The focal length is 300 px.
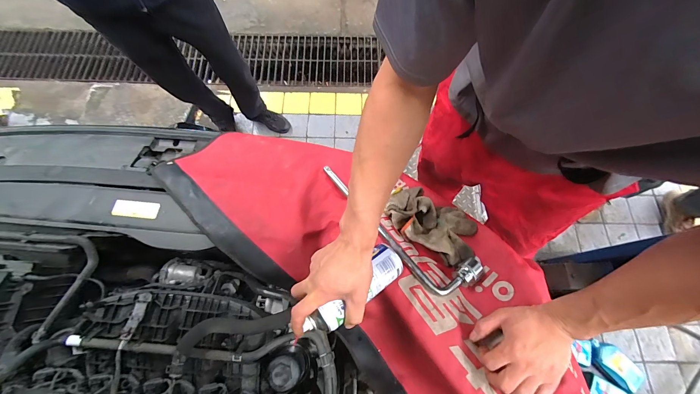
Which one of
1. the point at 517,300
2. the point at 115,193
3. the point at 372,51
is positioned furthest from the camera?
the point at 372,51

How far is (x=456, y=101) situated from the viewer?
560 mm

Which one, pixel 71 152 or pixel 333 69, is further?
pixel 333 69

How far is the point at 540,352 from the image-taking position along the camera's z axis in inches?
16.88

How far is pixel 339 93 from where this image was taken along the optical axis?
170.1cm

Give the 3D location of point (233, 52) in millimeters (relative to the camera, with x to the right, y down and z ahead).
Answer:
(-415, -516, 1056)

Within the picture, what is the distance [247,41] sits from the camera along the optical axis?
171.7 cm

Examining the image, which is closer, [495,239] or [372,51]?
[495,239]

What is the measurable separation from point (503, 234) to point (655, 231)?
115.1cm

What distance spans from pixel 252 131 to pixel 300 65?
56.1cm

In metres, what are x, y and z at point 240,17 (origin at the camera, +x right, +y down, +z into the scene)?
(-0.630, -1.028, 1.704)

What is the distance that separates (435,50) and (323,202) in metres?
0.38

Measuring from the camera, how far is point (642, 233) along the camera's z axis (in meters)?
1.37

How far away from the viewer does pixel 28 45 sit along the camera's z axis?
139.7cm

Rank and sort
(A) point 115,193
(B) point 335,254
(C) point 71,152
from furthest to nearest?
(C) point 71,152, (A) point 115,193, (B) point 335,254

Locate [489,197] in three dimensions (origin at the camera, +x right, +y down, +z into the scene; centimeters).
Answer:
(33.3, 0.1, 70.8)

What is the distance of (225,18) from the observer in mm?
1666

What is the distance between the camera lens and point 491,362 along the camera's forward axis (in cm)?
44.8

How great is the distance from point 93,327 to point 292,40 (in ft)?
5.59

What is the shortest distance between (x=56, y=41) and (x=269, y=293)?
1.78m

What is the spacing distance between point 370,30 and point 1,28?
182.2 centimetres

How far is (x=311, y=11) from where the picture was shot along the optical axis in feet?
5.82

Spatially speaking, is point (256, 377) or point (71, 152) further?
point (71, 152)
